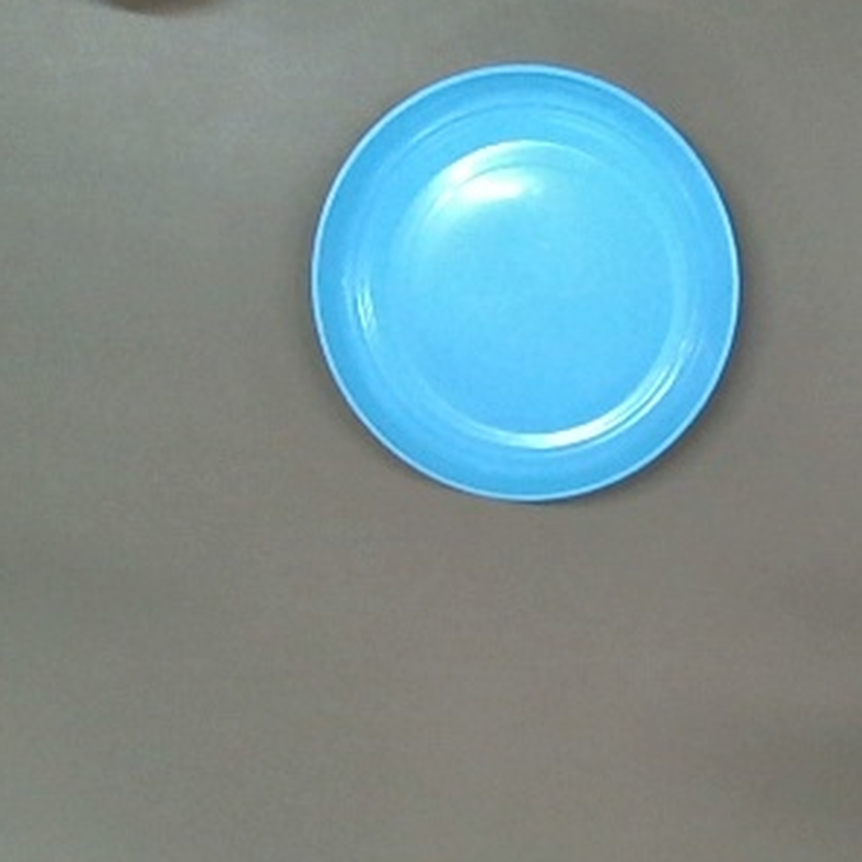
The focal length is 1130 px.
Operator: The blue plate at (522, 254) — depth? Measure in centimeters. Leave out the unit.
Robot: 53.6
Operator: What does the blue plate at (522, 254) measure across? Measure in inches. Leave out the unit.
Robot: 7.9
